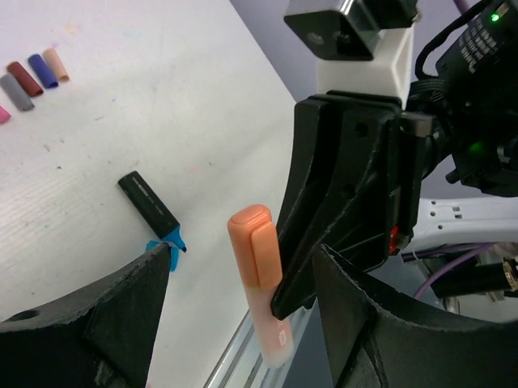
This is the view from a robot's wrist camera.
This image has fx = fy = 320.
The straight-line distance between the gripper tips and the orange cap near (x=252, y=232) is 0.01 metres.
